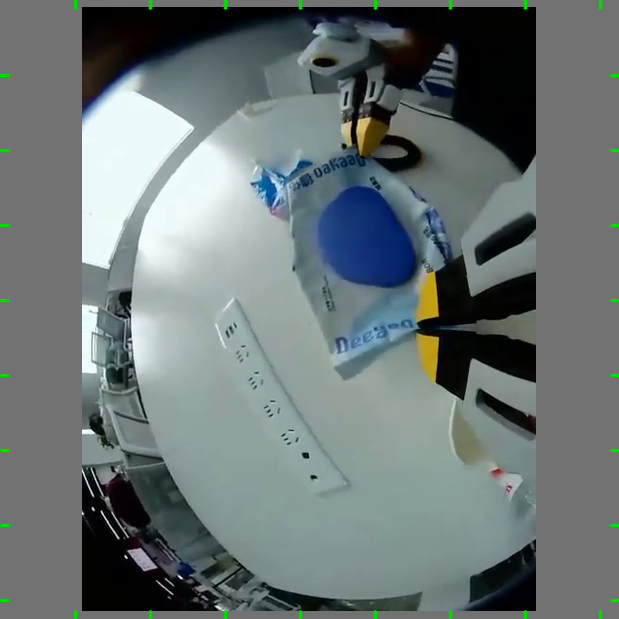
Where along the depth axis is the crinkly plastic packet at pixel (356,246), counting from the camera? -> The camera is separated from the crinkly plastic packet at pixel (356,246) by 14.8 centimeters.
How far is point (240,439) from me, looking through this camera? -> Along the camera's viewing axis, point (240,439) is 25.5 centimeters out.
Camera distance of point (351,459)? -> The distance between the lens and point (351,459) is 19.4 centimeters.
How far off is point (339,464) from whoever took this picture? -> The distance between the lens and point (339,464) is 19.8 centimeters.
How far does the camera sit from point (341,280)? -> The distance from the camera to point (341,280) is 14.9 centimeters.
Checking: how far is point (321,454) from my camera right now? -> Point (321,454) has a depth from the camera of 20.8 centimeters.
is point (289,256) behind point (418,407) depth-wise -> yes
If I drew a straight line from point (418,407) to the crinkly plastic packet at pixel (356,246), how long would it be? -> A string stretched from point (418,407) to the crinkly plastic packet at pixel (356,246) would measure 16.7 centimeters.
